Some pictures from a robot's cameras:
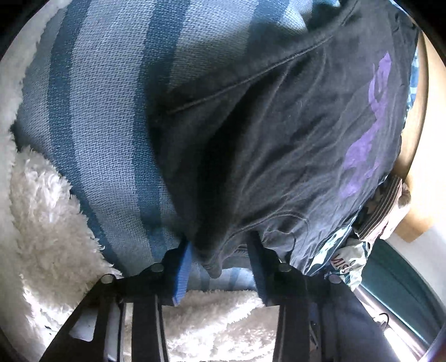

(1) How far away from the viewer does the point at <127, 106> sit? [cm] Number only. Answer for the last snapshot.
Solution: 6.7
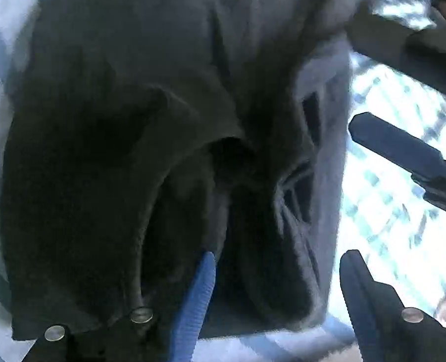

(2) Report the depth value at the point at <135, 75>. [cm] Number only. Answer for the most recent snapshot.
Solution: 18.5
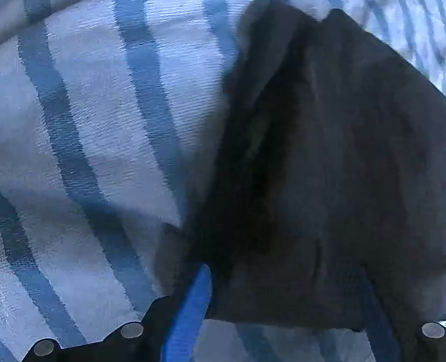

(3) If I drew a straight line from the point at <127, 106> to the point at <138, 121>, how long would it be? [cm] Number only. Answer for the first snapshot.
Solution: 3.1
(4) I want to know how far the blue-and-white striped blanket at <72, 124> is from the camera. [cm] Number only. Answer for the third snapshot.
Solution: 12.4
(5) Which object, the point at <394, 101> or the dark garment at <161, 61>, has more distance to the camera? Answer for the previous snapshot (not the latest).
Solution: point at <394, 101>
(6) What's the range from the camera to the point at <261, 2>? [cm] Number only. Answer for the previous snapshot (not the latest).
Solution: 21.4
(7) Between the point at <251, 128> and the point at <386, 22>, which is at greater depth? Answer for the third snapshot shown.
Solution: point at <386, 22>
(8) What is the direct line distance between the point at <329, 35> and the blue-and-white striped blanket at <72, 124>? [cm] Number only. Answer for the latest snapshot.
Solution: 13.4
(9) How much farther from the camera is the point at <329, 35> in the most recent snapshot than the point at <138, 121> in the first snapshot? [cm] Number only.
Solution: 5.1
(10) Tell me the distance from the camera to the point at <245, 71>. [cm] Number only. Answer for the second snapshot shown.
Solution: 21.1
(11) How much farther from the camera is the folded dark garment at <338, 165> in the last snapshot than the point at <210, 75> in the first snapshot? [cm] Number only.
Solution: 6.0
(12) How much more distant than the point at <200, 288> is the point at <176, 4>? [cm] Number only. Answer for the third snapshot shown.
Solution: 2.2
